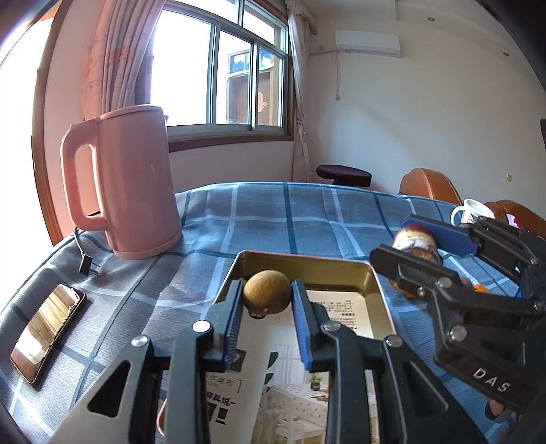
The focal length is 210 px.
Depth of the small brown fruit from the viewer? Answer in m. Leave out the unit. 0.10
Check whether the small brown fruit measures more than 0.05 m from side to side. no
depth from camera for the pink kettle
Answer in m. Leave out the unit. 0.27
